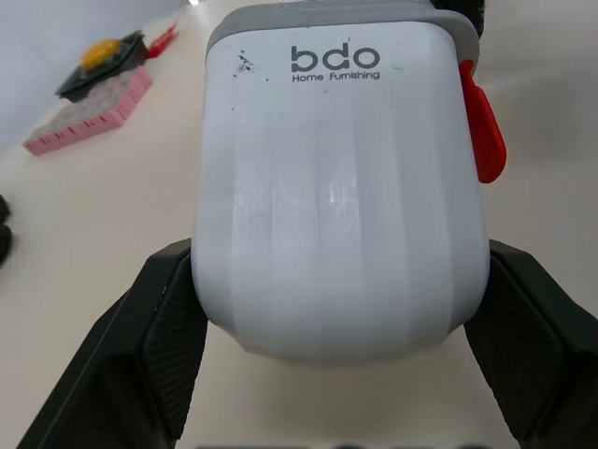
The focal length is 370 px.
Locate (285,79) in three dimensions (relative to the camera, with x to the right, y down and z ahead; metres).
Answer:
(-0.004, -0.032, 0.082)

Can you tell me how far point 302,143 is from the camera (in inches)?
2.98

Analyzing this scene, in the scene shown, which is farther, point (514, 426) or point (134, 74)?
point (134, 74)

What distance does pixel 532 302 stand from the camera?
0.065 m

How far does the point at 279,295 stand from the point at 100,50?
2.088 ft

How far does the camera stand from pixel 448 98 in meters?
0.079

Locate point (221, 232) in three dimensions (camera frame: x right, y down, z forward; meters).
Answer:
(-0.016, 0.002, 0.072)

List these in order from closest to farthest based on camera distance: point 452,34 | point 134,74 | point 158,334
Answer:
point 158,334, point 452,34, point 134,74

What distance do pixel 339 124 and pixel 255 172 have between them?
2.0 cm

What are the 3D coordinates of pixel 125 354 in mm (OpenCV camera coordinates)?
(-27, 20, 57)

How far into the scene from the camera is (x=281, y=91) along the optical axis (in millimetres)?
81

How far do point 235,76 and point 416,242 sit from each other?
0.054 m

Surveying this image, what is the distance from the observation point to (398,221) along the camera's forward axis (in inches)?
2.71

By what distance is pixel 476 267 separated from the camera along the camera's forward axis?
0.228ft

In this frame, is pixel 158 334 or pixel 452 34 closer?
pixel 158 334

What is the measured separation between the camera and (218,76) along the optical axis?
86 mm

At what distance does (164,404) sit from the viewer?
0.065 metres

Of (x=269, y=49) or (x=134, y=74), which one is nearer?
(x=269, y=49)

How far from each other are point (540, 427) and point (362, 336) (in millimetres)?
35

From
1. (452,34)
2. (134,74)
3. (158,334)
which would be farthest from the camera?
(134,74)

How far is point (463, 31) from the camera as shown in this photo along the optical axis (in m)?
0.090

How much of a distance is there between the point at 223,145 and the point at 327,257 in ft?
0.110

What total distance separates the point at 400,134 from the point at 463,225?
0.072 feet
